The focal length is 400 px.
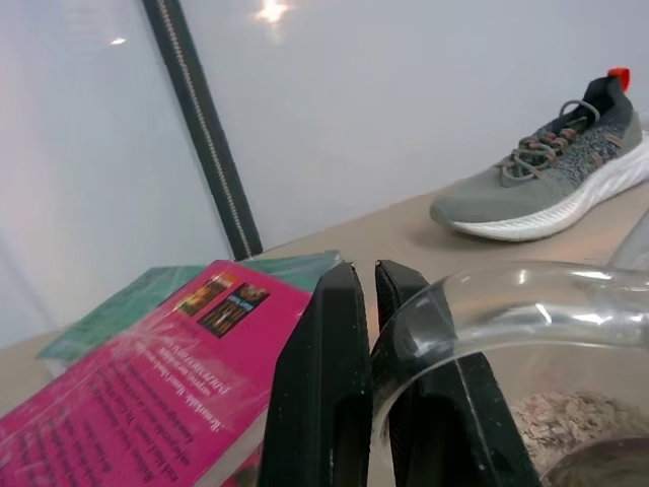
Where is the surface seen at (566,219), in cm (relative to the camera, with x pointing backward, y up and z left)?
(-38.0, 2.4, -22.7)

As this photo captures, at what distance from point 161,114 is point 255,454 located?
587 mm

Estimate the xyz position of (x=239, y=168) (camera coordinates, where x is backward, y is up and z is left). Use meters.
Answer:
(-0.682, 0.129, 0.145)

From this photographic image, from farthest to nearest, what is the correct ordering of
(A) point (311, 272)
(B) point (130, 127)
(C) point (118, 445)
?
(B) point (130, 127)
(A) point (311, 272)
(C) point (118, 445)

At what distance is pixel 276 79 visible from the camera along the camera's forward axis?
65.6 centimetres

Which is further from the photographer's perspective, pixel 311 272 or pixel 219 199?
pixel 219 199

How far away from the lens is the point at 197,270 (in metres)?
0.446

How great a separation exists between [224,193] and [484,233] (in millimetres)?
446

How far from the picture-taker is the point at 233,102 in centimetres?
65.0

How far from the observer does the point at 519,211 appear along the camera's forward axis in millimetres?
374

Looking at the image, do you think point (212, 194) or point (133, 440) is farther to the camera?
point (212, 194)

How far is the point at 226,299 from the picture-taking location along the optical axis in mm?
286

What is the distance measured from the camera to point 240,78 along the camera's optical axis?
0.642m

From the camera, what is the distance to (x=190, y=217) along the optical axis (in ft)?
2.256

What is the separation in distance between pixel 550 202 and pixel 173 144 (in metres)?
0.552

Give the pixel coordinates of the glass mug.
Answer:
(527,336)

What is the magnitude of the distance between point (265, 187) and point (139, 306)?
35.5cm

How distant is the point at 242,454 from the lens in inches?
7.62
